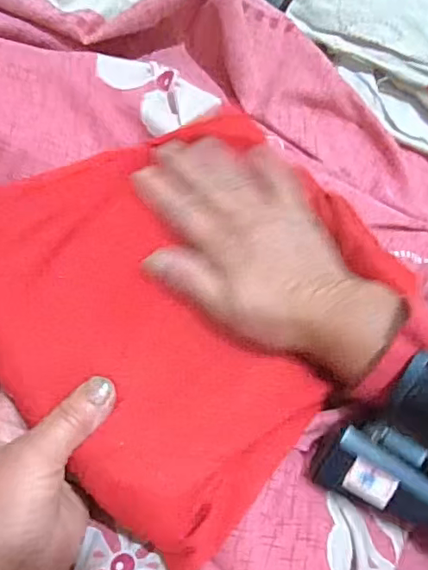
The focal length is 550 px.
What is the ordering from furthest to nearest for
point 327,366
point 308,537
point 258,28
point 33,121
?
1. point 258,28
2. point 33,121
3. point 327,366
4. point 308,537

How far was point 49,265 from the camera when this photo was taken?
295 millimetres

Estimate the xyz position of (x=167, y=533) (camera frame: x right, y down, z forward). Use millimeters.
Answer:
(-22, 115, 248)

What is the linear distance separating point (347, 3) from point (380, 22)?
0.102 ft

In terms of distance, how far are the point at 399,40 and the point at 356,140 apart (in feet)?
0.285

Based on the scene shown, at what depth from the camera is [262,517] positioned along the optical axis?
10.40 inches

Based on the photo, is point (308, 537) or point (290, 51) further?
point (290, 51)

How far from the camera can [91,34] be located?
402mm

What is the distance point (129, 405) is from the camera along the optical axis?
0.275m

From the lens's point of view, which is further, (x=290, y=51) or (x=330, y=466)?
(x=290, y=51)

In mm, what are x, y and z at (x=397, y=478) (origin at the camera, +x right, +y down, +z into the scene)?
(90, 95, 270)

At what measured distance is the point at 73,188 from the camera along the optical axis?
321mm

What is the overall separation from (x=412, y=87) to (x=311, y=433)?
30.1 cm

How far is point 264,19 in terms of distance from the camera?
444 mm

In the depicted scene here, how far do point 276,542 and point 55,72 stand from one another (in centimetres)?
30.4

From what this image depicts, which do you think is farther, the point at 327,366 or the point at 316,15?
the point at 316,15

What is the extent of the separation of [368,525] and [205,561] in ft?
0.294

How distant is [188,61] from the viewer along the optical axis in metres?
0.454

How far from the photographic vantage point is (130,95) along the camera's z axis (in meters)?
0.371

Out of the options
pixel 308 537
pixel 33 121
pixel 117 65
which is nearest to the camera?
pixel 308 537

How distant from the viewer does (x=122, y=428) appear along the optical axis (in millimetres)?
267

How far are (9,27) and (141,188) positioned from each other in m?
0.165

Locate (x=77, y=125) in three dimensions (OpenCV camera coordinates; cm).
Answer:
(-8.7, -10.0, 34.7)
